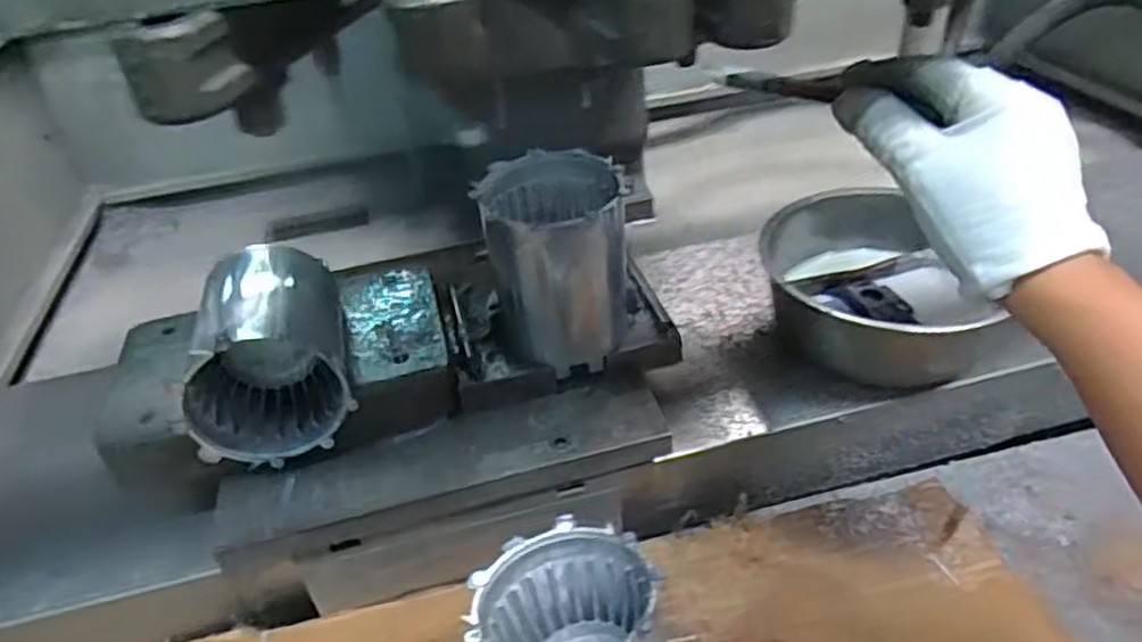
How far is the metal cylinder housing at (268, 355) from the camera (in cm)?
48.7
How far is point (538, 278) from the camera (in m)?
0.469
